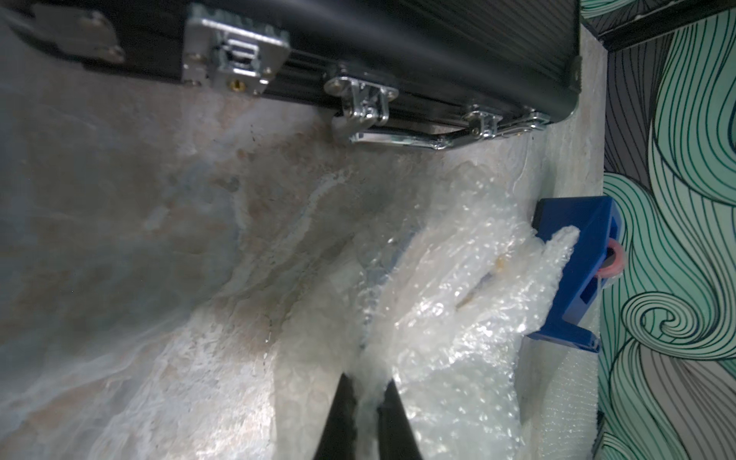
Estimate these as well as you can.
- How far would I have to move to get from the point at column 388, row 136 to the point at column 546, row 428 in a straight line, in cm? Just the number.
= 45.0
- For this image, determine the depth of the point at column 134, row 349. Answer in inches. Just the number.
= 4.0
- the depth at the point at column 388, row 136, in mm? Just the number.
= 150
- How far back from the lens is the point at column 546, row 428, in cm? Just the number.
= 36.3
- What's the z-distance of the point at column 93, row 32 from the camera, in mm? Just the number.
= 67
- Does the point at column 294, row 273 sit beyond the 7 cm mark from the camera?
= yes
